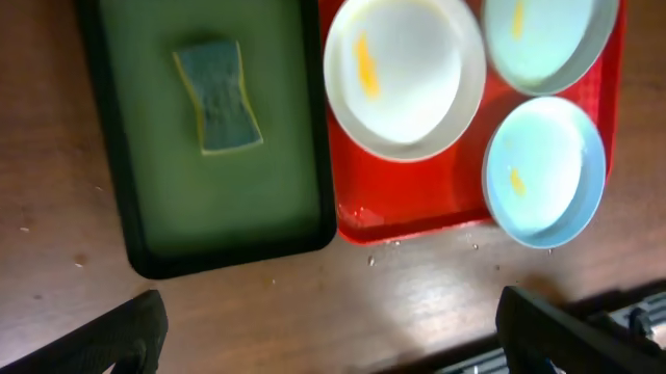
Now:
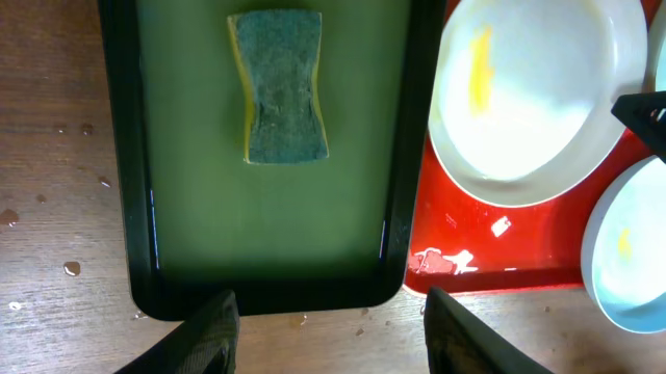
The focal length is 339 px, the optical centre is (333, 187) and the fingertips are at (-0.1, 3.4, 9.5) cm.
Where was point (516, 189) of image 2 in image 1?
[420, 146]
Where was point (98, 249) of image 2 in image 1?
[99, 242]
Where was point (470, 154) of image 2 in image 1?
[378, 127]
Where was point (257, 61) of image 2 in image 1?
[198, 80]
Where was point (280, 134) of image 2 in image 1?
[222, 127]
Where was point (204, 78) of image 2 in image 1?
[163, 98]
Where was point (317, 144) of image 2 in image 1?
[251, 130]
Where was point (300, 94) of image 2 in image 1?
[231, 98]
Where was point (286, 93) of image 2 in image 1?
[222, 99]
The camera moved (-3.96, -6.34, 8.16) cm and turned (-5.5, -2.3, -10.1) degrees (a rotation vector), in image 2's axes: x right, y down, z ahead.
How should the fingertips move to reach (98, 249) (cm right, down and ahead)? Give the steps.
Same point in image 1: (99, 242)
Lens distortion: small
Corrected for the turn = (99, 242) rotated by (5.5, 2.3, 10.1) degrees = (117, 169)
Shift in y = 169 − 249 = -80 px
Pixels from centre = 169 − 187 = -18 px
Depth = (focal length × move down − pixels from centre × move ahead) / shift = (339 × (-6.34) − (-18) × 8.16) / (-80) = (-2149.26 − (-146.88)) / (-80) = -2002.38 / (-80) = 25.0 cm
Right of the camera ≈ -17.6 cm
Down from the camera ≈ 4.6 cm
Offset = (right, down, depth) − fingertips = (-17.6, 4.6, 25.0) − (-0.1, 3.4, 9.5) = (-17.5, 1.2, 15.5) cm
Between the fingers? no
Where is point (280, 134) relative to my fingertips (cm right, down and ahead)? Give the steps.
Same point in image 1: (222, 127)
Lens distortion: small
Corrected for the turn = (222, 127) rotated by (5.5, 2.3, 10.1) degrees = (250, 76)
Shift in y = 76 − 134 = -58 px
Pixels from centre = 76 − 187 = -111 px
Depth = (focal length × move down − pixels from centre × move ahead) / shift = (339 × (-6.34) − (-111) × 8.16) / (-58) = (-2149.26 − (-905.76)) / (-58) = -1243.5 / (-58) = 21.4 cm
Right of the camera = (x − centre x) × depth / focal length = (280 − 333) × 21.4 / 339 = -3.3 cm
Down from the camera = (y − centre y) × depth / focal length = (134 − 187) × 21.4 / 339 = -3.3 cm
Offset = (right, down, depth) − fingertips = (-3.3, -3.3, 21.4) − (-0.1, 3.4, 9.5) = (-3.2, -6.7, 11.9) cm
Between the fingers? no
